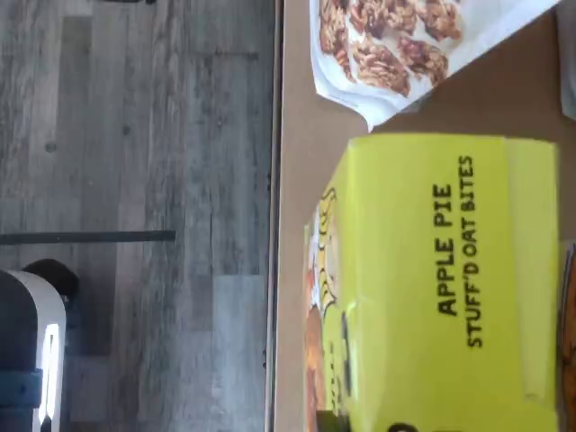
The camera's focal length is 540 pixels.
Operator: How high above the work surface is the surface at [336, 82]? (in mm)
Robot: ~25 millimeters
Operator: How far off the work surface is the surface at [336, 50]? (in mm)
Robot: ~38 millimeters
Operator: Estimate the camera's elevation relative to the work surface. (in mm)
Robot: ~266 millimeters
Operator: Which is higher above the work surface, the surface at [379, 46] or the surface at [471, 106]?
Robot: the surface at [379, 46]
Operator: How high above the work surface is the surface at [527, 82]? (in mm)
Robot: ~0 millimeters
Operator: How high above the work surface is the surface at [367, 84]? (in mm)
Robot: ~40 millimeters
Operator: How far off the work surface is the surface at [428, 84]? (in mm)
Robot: ~71 millimeters
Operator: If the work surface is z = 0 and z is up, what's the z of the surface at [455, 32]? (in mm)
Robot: ~104 millimeters
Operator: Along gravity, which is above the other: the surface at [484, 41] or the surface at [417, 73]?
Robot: the surface at [484, 41]
